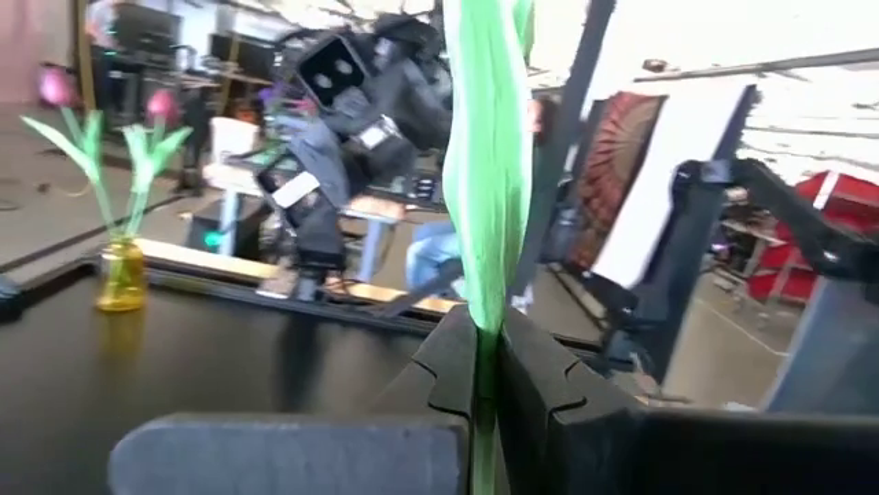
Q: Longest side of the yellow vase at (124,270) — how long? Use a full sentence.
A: Judging from the image, the yellow vase at (124,270) is about 10.9 centimetres long.
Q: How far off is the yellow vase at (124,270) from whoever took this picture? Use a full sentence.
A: Along the camera's viewing axis, the yellow vase at (124,270) is 64.7 centimetres out.
